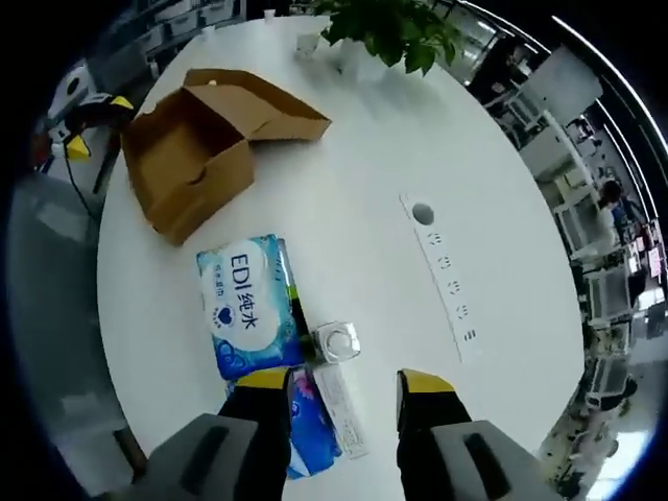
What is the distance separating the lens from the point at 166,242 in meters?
0.245

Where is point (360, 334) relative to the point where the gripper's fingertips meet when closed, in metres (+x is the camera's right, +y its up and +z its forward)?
(0.009, -0.029, 0.146)

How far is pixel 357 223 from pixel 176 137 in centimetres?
40.6

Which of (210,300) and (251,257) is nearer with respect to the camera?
(210,300)

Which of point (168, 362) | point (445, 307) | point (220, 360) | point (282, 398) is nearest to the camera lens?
point (282, 398)

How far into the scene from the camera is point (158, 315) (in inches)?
8.62

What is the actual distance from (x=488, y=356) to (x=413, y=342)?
165 mm

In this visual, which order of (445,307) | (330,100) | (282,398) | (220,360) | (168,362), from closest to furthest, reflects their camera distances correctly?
(282,398), (220,360), (168,362), (445,307), (330,100)

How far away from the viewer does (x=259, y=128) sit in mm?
205

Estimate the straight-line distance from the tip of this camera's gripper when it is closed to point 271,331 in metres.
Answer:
0.100

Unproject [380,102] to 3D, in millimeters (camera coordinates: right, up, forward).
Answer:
(83, 391, 407)

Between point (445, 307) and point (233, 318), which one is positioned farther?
point (445, 307)

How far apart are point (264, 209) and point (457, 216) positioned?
1.074 ft

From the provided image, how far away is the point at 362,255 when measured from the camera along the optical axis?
301 millimetres

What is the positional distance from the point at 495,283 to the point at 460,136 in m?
0.389

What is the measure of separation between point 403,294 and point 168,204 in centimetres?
32.3

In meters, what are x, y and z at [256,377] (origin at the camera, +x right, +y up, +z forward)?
(-0.043, -0.052, 0.091)

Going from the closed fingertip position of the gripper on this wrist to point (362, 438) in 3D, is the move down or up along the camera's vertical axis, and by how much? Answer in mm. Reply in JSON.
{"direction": "down", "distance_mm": 127}

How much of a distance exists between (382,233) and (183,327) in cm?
31.0

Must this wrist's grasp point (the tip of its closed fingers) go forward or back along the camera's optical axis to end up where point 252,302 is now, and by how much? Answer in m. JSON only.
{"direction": "forward", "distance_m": 0.066}

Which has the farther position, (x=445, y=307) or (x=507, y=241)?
(x=507, y=241)

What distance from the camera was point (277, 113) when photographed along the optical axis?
0.327 m

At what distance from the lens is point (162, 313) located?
0.727ft

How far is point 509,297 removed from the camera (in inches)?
13.58

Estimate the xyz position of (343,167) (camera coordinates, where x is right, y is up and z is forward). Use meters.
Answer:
(-0.002, 0.165, 0.333)

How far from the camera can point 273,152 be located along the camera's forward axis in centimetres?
31.5

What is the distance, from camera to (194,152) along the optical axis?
11.20 inches
